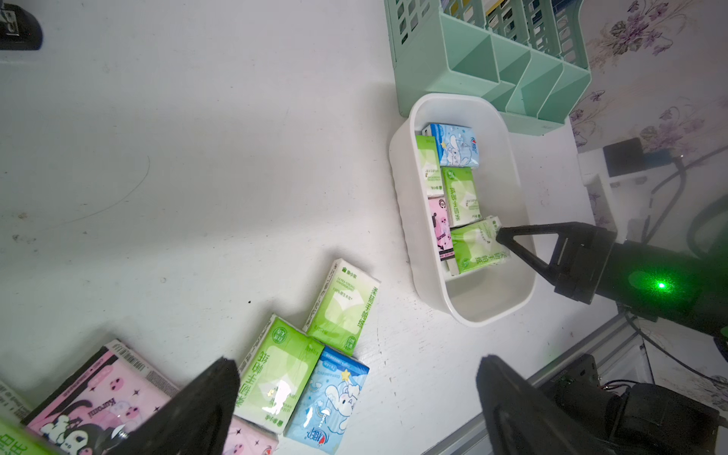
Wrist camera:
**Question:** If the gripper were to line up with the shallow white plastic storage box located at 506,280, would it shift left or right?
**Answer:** Right, as far as I can tell.

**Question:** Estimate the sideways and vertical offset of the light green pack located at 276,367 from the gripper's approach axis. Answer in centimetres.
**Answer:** To line the gripper up with the light green pack located at 276,367 in its own frame, it should move 7.0 centimetres left and 11.0 centimetres down.

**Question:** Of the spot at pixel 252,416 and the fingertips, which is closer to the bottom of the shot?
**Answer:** The spot at pixel 252,416 is nearer the bottom of the shot than the fingertips.

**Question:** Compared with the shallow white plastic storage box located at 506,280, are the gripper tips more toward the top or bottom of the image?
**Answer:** The gripper tips are closer to the bottom edge than the shallow white plastic storage box located at 506,280.

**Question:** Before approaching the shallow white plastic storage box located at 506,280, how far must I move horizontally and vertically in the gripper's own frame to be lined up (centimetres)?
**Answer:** The sideways and vertical offset from the gripper's axis to the shallow white plastic storage box located at 506,280 is 19.4 centimetres right and 12.5 centimetres down.

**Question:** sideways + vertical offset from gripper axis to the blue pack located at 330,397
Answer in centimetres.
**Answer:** The in-plane displacement from the gripper axis to the blue pack located at 330,397 amounts to 2.6 centimetres left and 14.7 centimetres down.

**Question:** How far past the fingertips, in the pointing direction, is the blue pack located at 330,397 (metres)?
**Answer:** 0.078 metres.

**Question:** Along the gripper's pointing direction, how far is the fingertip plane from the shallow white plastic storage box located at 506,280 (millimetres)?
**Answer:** Approximately 206 millimetres.

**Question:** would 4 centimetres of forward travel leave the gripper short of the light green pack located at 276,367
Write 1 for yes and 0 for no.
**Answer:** 1

